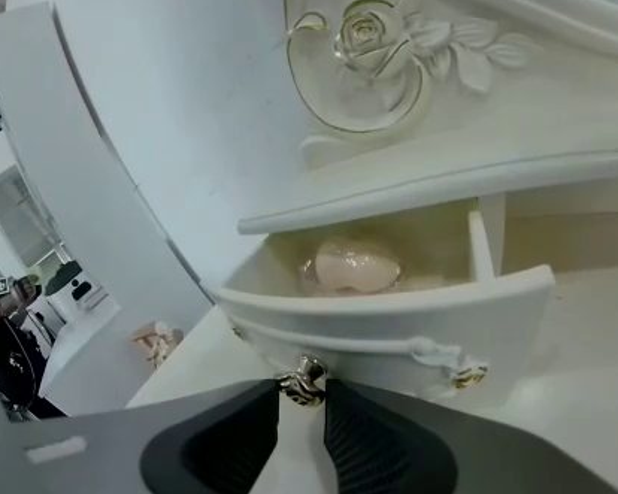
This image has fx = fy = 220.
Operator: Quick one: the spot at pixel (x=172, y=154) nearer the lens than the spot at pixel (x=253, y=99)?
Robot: no
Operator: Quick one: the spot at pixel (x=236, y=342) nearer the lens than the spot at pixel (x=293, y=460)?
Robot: no
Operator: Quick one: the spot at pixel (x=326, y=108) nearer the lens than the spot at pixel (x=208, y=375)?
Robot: no
